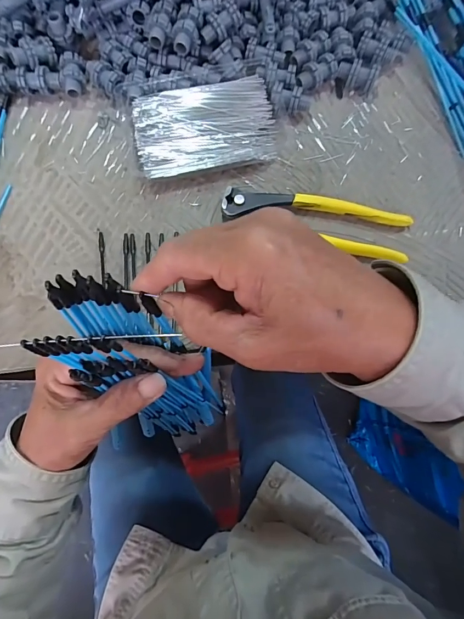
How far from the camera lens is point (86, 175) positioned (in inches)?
13.55

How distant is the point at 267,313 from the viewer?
14.6 centimetres

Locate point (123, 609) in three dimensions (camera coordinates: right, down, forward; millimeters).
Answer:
(-121, 337, 410)

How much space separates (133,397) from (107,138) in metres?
0.264

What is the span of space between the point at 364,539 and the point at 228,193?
42.6 centimetres

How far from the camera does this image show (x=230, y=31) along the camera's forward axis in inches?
13.72

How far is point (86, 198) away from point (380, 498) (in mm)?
1028

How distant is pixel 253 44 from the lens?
352 mm

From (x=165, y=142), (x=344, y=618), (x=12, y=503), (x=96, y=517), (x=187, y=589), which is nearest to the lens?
(x=344, y=618)

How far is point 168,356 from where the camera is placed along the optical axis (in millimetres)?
230

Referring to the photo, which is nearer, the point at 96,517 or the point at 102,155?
the point at 102,155

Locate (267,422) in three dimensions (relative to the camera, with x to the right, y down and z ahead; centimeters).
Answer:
(4.8, 15.1, 48.9)

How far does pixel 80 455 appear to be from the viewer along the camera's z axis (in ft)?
0.728

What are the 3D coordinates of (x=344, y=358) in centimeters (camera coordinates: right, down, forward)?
(4.8, 2.1, 15.4)

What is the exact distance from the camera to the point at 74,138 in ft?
1.157

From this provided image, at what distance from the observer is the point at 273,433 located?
482 millimetres

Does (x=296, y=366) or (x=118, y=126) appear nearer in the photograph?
(x=296, y=366)

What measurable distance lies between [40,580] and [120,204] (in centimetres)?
30.0

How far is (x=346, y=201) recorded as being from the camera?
0.328 metres

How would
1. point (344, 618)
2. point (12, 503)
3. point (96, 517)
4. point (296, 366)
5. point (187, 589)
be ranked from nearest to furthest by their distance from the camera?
1. point (296, 366)
2. point (344, 618)
3. point (12, 503)
4. point (187, 589)
5. point (96, 517)

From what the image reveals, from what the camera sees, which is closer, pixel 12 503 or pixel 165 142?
pixel 12 503

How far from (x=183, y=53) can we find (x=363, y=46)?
0.575 ft

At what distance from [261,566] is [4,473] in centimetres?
21.0
